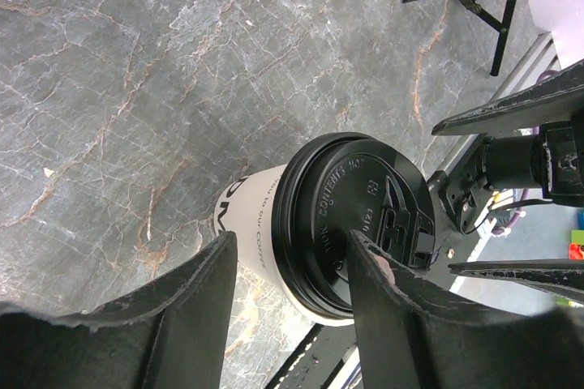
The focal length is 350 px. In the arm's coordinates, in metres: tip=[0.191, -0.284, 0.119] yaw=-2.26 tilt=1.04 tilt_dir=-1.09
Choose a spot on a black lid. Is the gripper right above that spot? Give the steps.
Black lid: at (353, 186)
Spot straight below the gripper: (290, 239)
Offset right in the image: about 0.026 m
Offset up in the image: about 0.022 m
Image right, in the arm's axes = (cos(yaw), sin(yaw)) = (cos(-2.26), sin(-2.26)) = (-0.636, -0.772)
Image up, in the arm's axes = (-sin(yaw), cos(yaw)) = (0.772, -0.636)
Move = offset right * image right + offset up * image up = 0.026 * (-0.636, -0.772) + 0.022 * (0.772, -0.636) = (0.000, -0.034) m
Goal = tip + move = (0.191, -0.284) + (0.000, -0.034) = (0.191, -0.318) m
Distance to move = sqrt(0.000^2 + (-0.034)^2) = 0.034 m
Lined up (within 0.02 m)? 0.034 >= 0.02, so no
